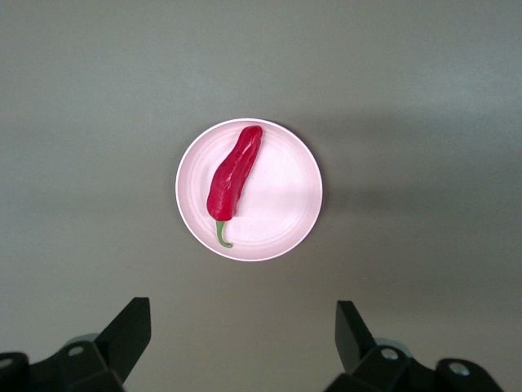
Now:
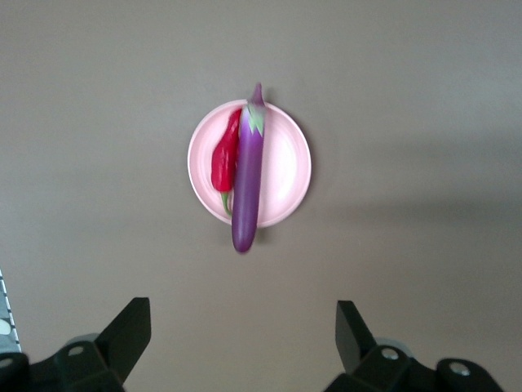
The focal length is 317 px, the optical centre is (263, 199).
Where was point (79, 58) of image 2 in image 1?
[33, 43]
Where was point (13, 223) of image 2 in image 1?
out of view
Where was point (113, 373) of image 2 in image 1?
on the gripper
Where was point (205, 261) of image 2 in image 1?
[193, 292]
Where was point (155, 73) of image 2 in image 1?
[137, 72]
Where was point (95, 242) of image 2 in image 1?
[57, 268]
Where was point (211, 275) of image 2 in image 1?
[200, 307]
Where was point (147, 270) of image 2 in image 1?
[122, 301]
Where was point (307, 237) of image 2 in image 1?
[312, 268]
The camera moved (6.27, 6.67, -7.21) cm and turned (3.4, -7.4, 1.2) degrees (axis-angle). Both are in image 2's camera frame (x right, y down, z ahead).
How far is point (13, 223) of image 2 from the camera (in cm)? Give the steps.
Same point in image 1: out of view, so can't triangulate
Depth ~ 63.6 cm
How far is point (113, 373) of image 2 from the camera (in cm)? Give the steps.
Same point in image 1: it moves with the camera, so can't triangulate
Depth ~ 8.7 cm
